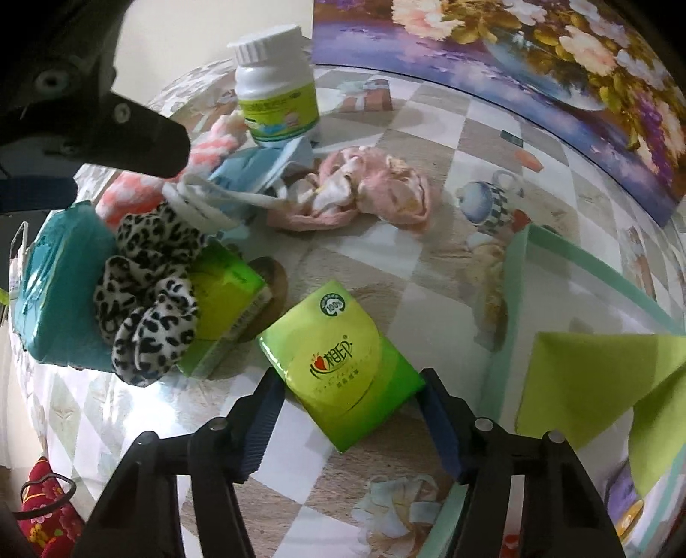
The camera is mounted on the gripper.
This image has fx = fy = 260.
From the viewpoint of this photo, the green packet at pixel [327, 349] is 4.2 inches away.
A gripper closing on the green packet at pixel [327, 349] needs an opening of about 1.7 inches.
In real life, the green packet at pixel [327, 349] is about 2.4 inches long.
